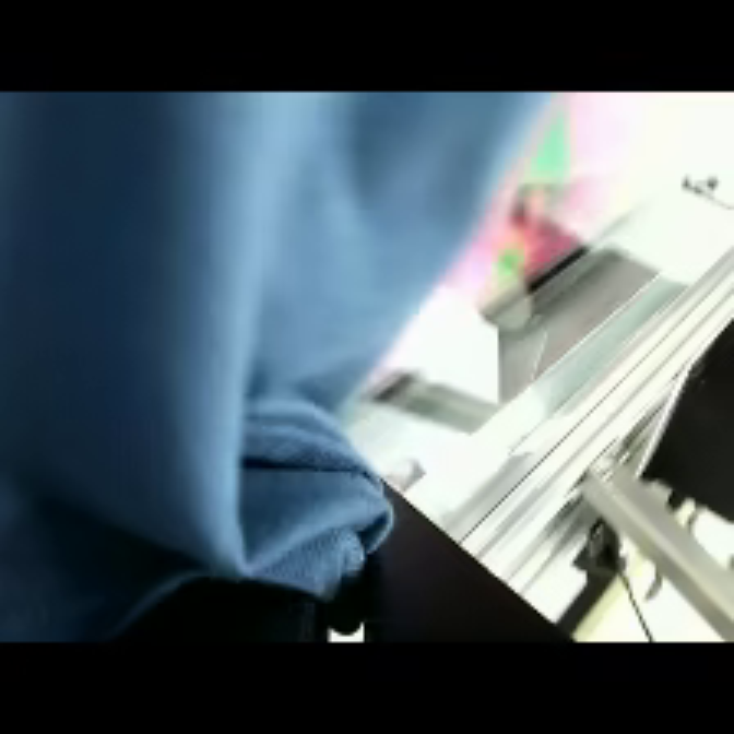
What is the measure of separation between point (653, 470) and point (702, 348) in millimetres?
113

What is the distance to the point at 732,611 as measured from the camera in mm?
379

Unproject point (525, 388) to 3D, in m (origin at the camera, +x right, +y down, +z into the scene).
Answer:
(0.081, 0.004, 0.347)

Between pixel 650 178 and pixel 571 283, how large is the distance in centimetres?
6.9

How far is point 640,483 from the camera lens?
1.450 feet

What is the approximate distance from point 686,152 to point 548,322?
0.135 meters

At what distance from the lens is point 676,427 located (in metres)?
0.561

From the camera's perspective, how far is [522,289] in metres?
0.336

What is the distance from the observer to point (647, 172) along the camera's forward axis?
38.0cm

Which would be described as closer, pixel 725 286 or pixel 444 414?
pixel 444 414

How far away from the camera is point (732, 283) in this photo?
1.852 ft

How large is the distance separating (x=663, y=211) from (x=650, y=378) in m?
0.111

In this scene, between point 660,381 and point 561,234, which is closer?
point 561,234

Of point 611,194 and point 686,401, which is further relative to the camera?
point 686,401

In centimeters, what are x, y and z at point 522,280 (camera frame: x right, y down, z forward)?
(7.6, -4.2, 33.1)

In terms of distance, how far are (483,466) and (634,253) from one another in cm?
14.8

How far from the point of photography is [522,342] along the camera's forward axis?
35.4 cm

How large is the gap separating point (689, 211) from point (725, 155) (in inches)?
1.73

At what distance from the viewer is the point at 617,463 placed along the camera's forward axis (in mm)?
450

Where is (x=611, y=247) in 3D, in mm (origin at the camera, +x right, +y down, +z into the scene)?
(134, -66, 393)

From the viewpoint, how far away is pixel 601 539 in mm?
586
